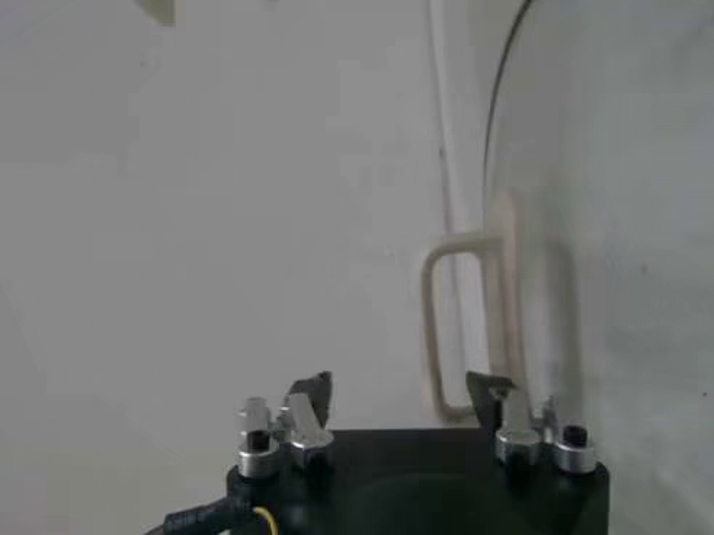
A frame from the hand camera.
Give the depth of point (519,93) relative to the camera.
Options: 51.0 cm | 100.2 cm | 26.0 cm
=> 26.0 cm
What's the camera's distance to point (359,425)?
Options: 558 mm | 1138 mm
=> 558 mm
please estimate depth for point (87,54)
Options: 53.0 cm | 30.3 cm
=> 53.0 cm
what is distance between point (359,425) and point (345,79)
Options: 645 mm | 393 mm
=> 393 mm
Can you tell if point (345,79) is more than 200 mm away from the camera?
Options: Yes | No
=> Yes
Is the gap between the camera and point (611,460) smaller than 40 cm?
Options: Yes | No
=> Yes
